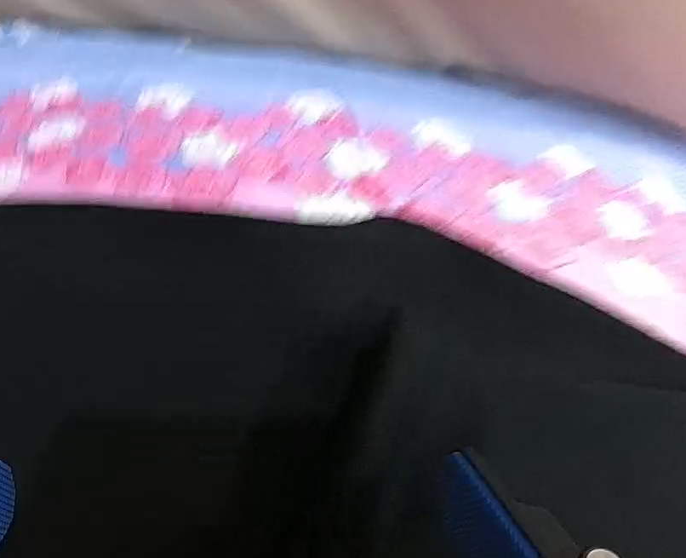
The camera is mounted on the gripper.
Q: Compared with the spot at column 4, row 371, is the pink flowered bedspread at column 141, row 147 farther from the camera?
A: yes
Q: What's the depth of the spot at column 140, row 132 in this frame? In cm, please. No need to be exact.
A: 31
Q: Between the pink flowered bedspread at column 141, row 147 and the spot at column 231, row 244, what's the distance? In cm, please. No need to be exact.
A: 14
